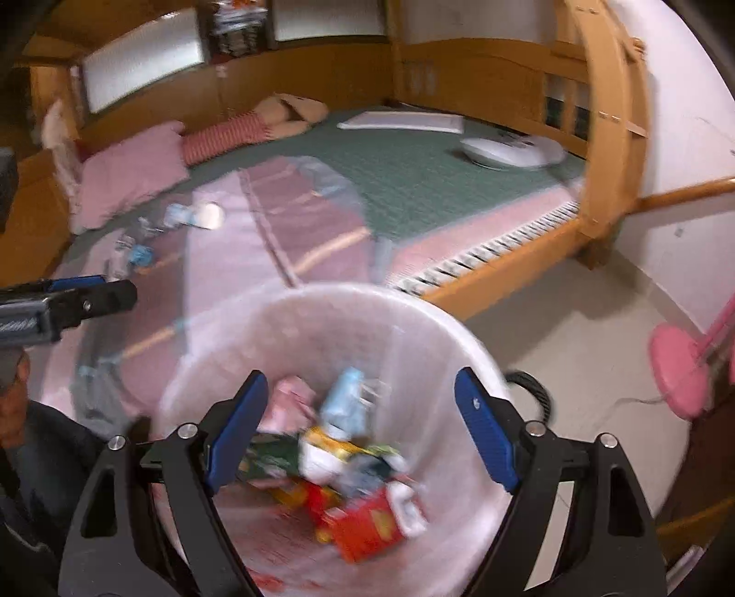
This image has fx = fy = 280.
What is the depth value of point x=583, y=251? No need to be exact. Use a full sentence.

The range from the camera to point x=583, y=251 is 878 mm.

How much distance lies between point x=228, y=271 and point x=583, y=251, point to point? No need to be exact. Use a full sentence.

The straight-line distance between point x=228, y=271 and point x=583, y=251 is 1200 mm.

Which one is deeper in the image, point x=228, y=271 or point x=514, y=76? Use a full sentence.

Between point x=514, y=76 and point x=228, y=271, the object deeper in the scene is point x=514, y=76.

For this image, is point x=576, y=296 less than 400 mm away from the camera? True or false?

false

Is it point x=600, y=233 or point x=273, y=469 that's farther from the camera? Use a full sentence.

Of point x=600, y=233 and point x=273, y=469, the more remote from the camera is point x=600, y=233.

